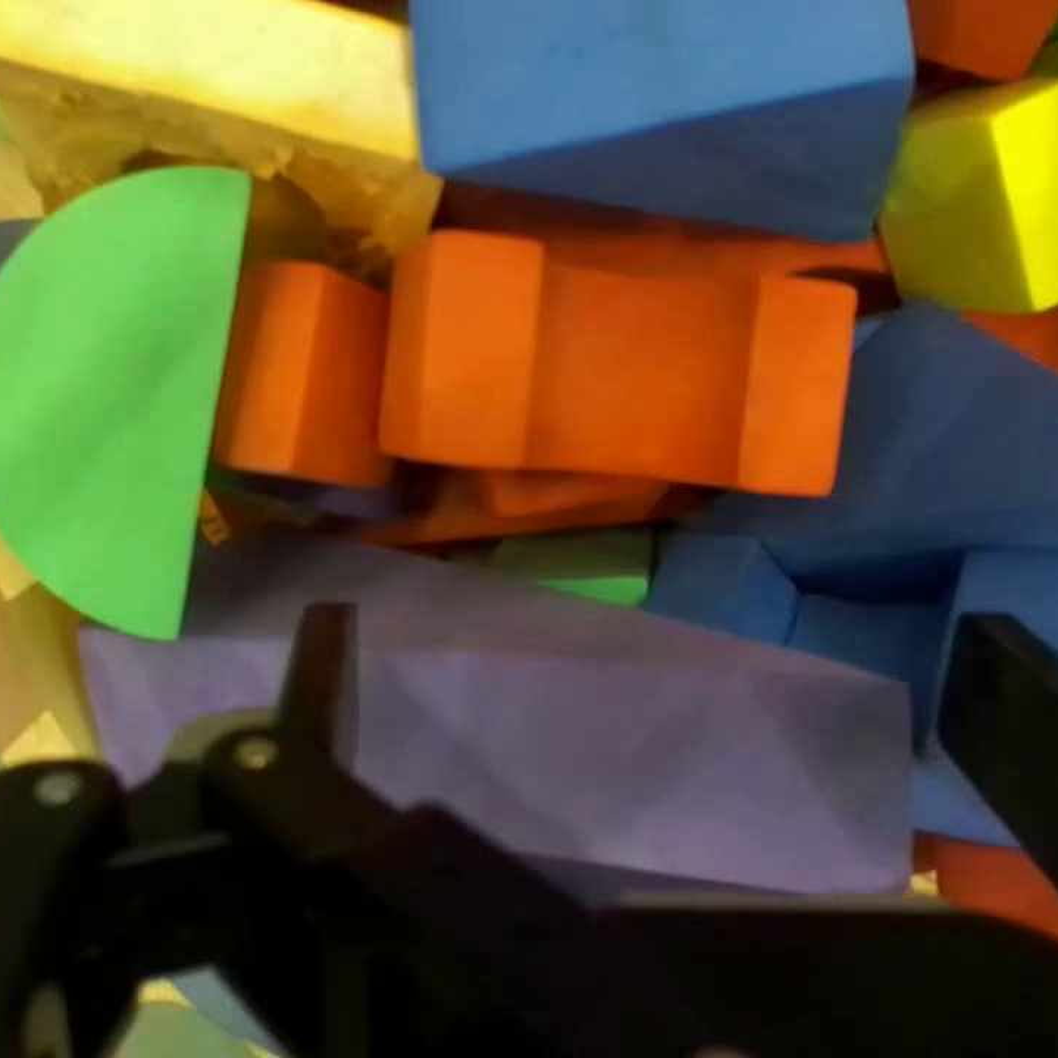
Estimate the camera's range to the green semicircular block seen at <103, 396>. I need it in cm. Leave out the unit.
17.4
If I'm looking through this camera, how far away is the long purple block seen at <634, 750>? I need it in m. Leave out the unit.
0.176
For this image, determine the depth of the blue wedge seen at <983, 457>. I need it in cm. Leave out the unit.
19.0
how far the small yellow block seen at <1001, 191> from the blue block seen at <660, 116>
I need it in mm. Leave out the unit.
68
